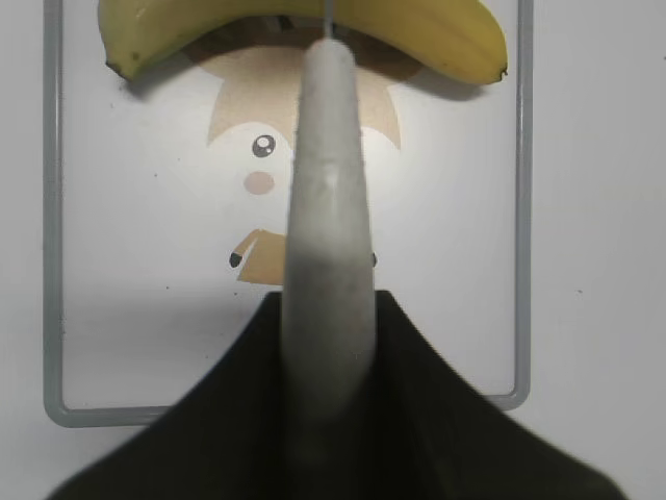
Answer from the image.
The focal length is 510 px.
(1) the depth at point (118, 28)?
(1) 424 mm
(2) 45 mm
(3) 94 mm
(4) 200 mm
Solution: 4
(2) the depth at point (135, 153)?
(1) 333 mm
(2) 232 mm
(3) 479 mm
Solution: 2
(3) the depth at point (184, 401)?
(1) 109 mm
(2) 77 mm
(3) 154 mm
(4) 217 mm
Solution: 2
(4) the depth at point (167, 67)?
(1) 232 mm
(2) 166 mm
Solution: 1
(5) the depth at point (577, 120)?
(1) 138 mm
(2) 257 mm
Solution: 2
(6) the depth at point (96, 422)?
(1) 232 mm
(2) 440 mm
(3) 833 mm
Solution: 1
